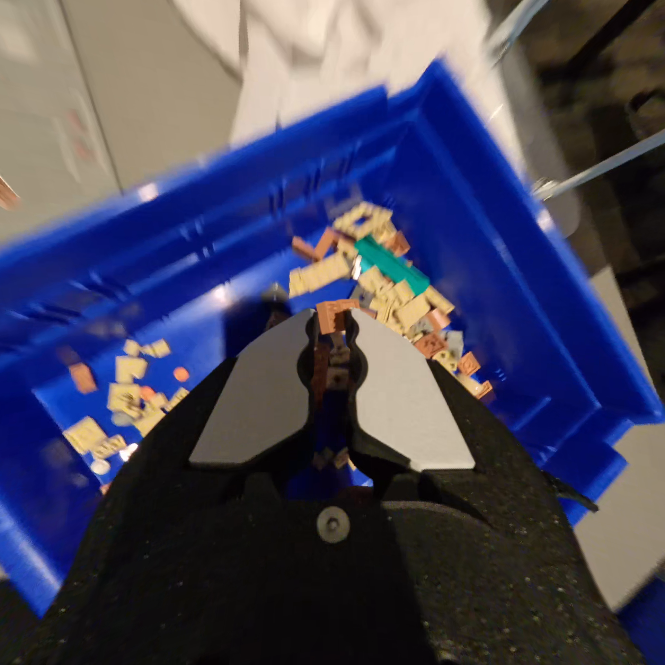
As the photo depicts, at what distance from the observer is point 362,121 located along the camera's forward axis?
135 millimetres

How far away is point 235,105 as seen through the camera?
215mm

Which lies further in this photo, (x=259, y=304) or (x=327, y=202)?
(x=259, y=304)

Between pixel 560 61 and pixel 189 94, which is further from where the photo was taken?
pixel 560 61

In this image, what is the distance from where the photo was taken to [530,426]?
17.7 centimetres

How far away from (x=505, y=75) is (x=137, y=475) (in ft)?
1.314

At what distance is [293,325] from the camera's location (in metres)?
0.111

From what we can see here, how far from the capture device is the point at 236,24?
0.685 feet

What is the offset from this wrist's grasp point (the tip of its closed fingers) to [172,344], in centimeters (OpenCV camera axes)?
(-10.7, 1.8, 4.4)

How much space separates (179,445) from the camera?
0.067 m

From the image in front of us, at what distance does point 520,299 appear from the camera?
6.54 inches

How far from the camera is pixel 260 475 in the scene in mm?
60

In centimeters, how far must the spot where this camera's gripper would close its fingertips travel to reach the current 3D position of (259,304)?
7.9

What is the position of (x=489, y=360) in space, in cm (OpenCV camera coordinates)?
(12.2, 2.2, 21.6)

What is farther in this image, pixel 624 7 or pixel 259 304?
pixel 624 7

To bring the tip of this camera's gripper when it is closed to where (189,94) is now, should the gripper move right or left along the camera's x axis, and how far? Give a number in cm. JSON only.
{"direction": "left", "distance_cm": 10.7}

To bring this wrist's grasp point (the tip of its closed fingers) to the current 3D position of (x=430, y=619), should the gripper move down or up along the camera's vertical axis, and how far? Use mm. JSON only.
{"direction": "down", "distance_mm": 51}

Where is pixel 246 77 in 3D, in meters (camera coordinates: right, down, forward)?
(-0.055, -0.162, 0.177)

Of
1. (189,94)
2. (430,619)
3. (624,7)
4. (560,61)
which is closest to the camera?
(430,619)

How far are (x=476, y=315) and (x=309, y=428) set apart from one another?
174 millimetres

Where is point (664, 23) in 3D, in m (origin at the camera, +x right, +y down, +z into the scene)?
(1.832, -1.702, 1.538)

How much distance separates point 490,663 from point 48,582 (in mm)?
185

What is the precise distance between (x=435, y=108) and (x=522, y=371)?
0.562 ft

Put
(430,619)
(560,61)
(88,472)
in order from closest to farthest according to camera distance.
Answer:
(430,619), (88,472), (560,61)

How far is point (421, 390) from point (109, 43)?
1.033 feet

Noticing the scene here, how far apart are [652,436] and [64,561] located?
455 millimetres

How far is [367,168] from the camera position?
17.5 cm
